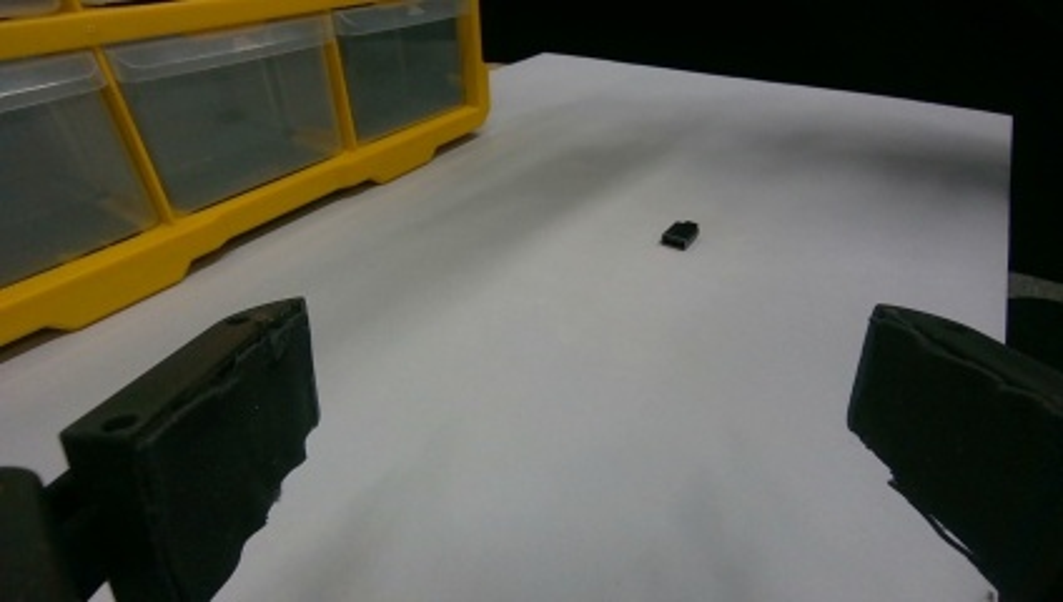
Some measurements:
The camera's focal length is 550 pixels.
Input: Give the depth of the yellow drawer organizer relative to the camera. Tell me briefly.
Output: It's 0.248 m away.
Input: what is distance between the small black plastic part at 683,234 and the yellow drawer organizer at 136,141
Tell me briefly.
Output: They're about 0.272 m apart.
